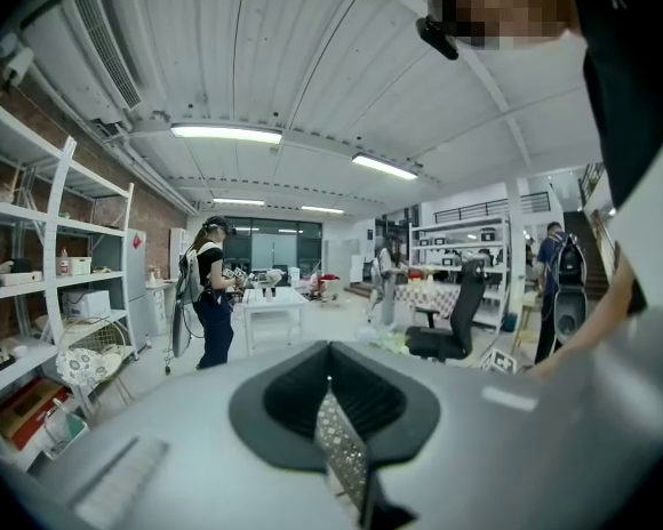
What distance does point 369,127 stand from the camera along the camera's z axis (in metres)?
1.844

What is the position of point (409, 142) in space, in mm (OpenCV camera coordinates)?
(1171, -1797, 2083)

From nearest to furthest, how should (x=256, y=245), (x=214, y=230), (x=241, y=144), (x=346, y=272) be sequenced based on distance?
(x=214, y=230) → (x=241, y=144) → (x=256, y=245) → (x=346, y=272)

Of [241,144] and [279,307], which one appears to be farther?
[241,144]

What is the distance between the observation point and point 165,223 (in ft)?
9.594

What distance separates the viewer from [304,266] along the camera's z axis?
16.605 feet

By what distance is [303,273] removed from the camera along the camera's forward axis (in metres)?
5.084

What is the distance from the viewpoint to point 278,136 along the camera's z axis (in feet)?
5.030

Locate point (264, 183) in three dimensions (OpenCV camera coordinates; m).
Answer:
(-1.503, -1.844, 3.484)

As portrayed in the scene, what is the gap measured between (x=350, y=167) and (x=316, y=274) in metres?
2.864

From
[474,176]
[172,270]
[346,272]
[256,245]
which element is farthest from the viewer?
[346,272]

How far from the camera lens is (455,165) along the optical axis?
2494 millimetres

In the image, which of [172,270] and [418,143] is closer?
[418,143]

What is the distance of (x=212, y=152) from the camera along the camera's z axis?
2.068 m

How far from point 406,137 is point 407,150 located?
13.48 inches

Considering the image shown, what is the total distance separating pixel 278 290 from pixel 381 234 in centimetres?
405.0

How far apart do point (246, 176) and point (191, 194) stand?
5.831 ft

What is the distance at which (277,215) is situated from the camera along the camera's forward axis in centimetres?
467.8

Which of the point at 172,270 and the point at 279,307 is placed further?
the point at 172,270

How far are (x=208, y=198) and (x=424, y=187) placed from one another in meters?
5.491

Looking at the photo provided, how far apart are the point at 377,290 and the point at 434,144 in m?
2.381

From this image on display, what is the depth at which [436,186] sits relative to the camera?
320.5 cm

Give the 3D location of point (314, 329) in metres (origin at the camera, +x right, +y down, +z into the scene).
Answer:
(-0.274, 1.093, 2.810)
